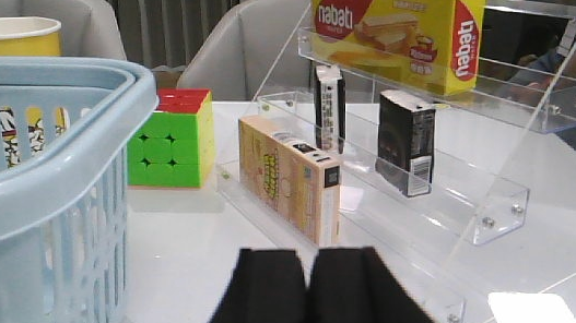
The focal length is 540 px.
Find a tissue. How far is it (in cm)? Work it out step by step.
Position in the image: (404, 142)
Edges: (403, 193), (409, 94)
Size in the image = √((409 - 403)² + (193 - 94)²) = 99 px
Actual size ≈ 7.8 cm
Distance = focal length · actual size / size in the image = 540 · 7.8 / 99 = 42.5 cm
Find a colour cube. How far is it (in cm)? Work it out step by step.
Position in the image: (171, 140)
Edges: (171, 90), (171, 188)
Size in the image = 188 - 90 = 98 px
Actual size ≈ 11.5 cm
Distance = focal length · actual size / size in the image = 540 · 11.5 / 98 = 63.4 cm
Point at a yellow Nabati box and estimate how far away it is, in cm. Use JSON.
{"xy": [396, 15], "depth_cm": 46.7}
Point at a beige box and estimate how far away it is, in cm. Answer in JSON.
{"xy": [289, 178], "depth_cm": 50.2}
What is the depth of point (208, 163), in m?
0.631
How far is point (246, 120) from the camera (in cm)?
55.9
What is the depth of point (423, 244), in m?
0.504
